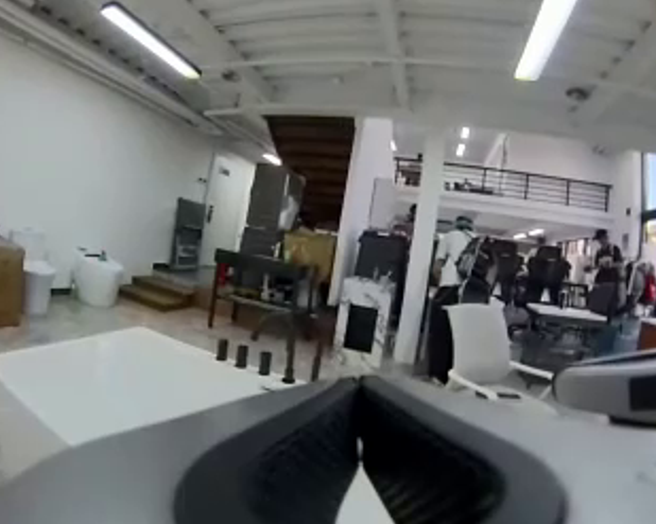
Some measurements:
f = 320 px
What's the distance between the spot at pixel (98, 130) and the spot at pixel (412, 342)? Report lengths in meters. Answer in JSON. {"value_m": 4.15}
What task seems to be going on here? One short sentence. No clear task is visible; the gripper is just facing an open workspace with nothing held in its jaws.
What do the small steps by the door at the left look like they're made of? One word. Wood
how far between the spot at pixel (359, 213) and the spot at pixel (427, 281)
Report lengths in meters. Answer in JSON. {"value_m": 1.28}
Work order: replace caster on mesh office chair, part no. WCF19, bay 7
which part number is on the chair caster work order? Part no. WCF19
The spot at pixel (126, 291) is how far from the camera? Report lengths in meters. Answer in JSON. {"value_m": 3.58}
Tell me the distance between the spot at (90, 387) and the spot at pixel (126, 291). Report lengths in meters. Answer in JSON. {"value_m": 3.24}
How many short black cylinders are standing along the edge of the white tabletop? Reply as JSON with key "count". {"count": 3}
